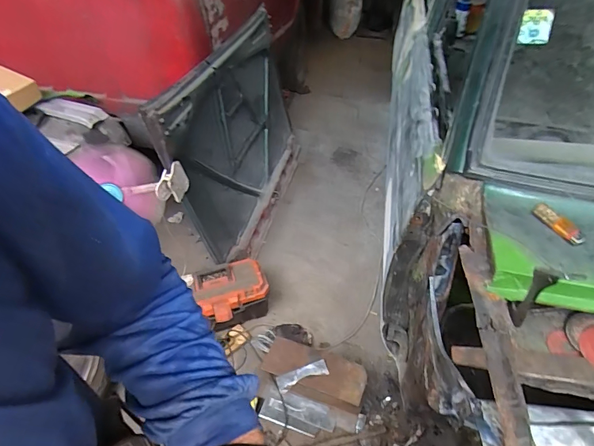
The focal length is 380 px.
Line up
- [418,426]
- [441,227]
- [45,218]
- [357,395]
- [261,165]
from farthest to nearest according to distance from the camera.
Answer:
[261,165] → [418,426] → [357,395] → [441,227] → [45,218]

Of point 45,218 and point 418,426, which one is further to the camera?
point 418,426

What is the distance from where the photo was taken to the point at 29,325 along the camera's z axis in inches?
8.97

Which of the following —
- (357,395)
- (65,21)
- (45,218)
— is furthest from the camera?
(65,21)

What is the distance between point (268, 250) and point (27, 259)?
68.26 inches

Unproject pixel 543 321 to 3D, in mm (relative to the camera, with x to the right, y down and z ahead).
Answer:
(407, 163, 610)

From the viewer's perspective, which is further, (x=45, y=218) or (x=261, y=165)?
(x=261, y=165)

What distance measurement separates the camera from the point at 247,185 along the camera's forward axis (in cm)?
193.7

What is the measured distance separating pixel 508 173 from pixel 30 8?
1.716m

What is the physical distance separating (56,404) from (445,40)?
268.0cm

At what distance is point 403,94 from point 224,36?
84.7 centimetres

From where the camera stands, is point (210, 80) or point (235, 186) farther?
point (235, 186)

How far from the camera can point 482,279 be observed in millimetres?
550

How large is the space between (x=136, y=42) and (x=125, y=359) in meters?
1.476

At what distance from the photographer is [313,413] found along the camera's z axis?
1354 mm

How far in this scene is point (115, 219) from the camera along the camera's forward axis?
0.320m

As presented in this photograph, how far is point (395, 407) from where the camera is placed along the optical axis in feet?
4.461

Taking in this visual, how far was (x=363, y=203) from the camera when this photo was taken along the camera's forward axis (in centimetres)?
223.5

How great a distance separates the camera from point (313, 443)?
1.293 m

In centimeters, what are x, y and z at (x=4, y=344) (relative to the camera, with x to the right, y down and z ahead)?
(-15.2, 6.3, 20.9)

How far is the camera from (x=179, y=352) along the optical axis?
34.8cm

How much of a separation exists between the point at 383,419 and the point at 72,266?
4.363 feet

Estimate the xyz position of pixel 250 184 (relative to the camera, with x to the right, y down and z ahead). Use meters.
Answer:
(-0.233, -0.195, 1.971)
